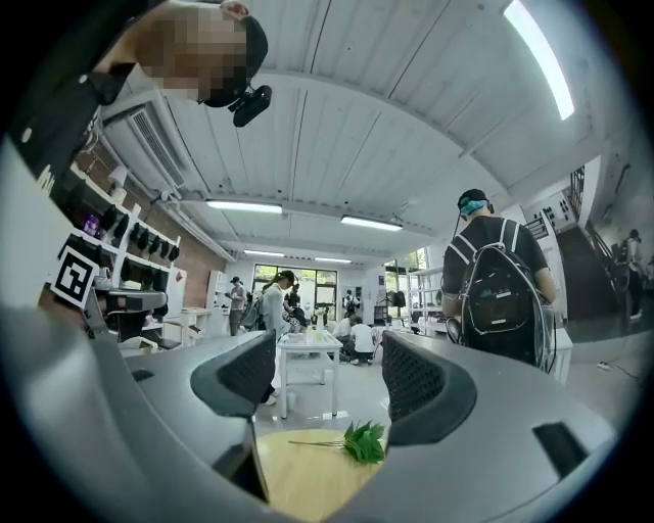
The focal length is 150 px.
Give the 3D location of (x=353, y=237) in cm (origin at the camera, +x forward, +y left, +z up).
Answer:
(402.2, -70.1, 54.7)

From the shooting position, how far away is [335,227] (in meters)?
3.509

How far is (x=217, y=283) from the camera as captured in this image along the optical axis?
4.099 meters

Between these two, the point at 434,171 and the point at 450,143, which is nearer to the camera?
the point at 450,143

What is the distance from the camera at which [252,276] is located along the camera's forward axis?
16.316ft

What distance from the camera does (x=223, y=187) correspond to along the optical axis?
2.143m

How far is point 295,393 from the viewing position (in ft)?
4.906

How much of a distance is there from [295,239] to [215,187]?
2.454 metres

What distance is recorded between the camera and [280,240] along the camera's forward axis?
4252 mm

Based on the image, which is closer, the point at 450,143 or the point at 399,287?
the point at 450,143

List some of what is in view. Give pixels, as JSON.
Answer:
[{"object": "tabletop", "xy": [308, 476]}, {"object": "sprig", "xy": [364, 441]}]

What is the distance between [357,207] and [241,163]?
2000mm

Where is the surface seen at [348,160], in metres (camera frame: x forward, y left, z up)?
(1.747, -0.282, 1.228)

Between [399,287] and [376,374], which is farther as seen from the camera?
[399,287]

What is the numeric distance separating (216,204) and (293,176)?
1.263 meters

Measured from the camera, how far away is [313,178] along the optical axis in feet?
6.786

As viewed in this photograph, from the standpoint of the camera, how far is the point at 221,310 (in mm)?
3843

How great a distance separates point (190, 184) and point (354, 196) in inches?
110.25
